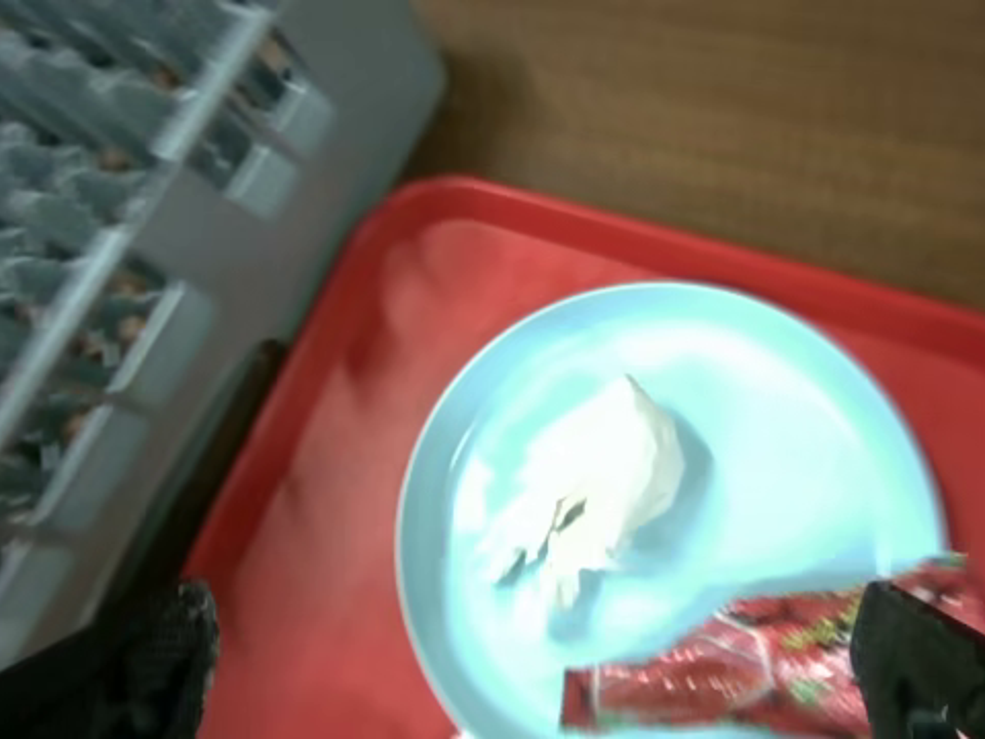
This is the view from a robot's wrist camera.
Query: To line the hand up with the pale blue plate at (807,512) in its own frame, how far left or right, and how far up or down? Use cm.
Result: Right 9.5cm / down 7.1cm.
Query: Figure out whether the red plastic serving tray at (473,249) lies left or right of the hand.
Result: Left.
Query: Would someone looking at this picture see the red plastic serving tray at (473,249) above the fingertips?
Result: Yes.
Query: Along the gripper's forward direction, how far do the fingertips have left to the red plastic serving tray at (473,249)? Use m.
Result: 0.222m.
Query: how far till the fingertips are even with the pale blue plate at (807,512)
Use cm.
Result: 11.9cm.
